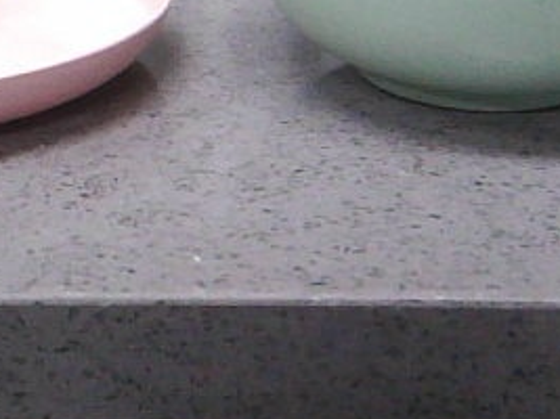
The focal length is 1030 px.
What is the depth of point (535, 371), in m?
0.258
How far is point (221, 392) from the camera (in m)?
0.261
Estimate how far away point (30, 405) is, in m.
0.262
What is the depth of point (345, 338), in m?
0.254
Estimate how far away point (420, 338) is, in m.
0.254
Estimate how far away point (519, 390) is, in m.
0.260
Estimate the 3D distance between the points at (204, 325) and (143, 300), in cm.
1.6
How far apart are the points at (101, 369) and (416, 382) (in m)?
0.079
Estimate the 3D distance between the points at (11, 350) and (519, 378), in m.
0.127
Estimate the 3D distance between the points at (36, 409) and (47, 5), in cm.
23.3
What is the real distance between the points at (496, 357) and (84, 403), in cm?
10.4
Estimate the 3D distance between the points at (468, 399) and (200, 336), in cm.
7.0
